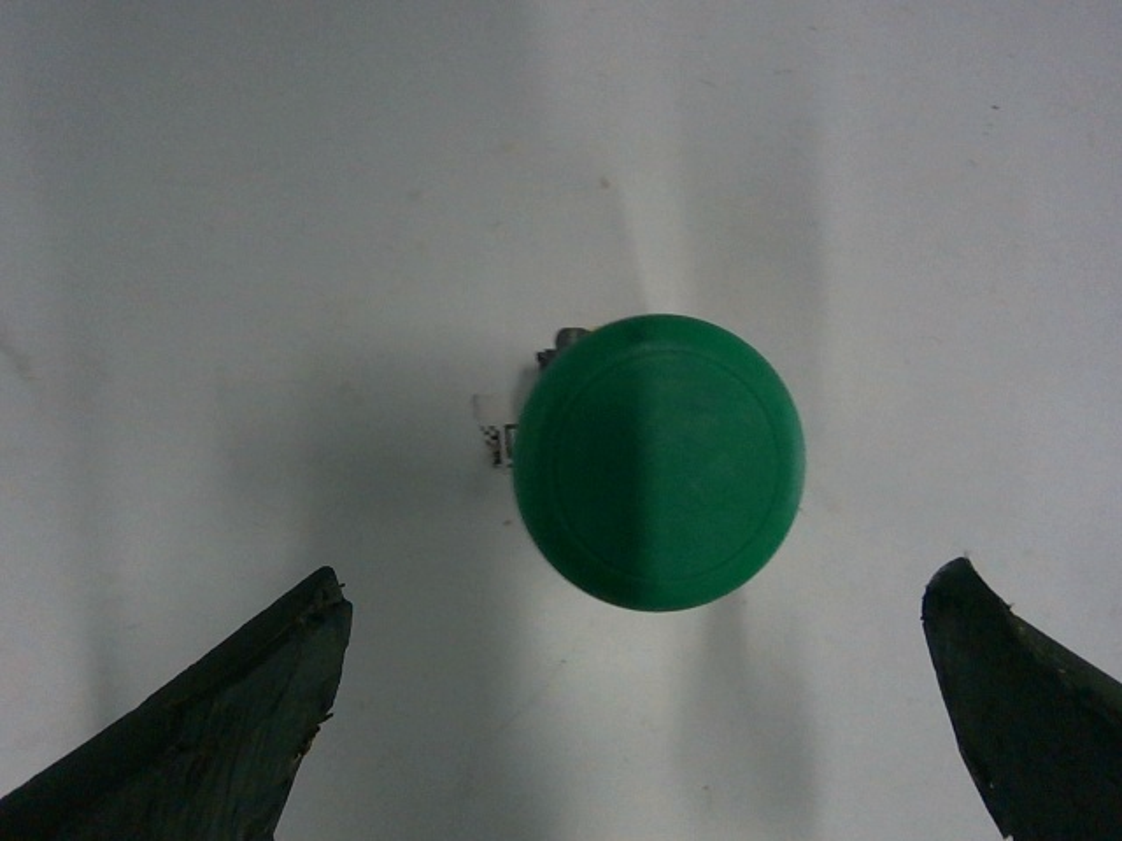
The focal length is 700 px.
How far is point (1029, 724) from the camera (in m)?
0.080
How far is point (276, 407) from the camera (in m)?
0.157
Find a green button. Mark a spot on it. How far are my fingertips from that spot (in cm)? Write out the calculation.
Where the fingertips would meet: pixel (636, 596), depth ≈ 10.1 cm
Green button: pixel (660, 459), depth ≈ 9.0 cm
Ahead = object depth - fingertip depth = 9.0 - 10.1 = -1.1 cm
Right of the fingertips ≈ 0.2 cm
Down from the fingertips ≈ -2.0 cm
Total distance = √(ahead² + right² + down²) = √((-1.1)² + 0.2² + (-2.0)²) = 2.3 cm
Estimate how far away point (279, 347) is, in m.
0.156
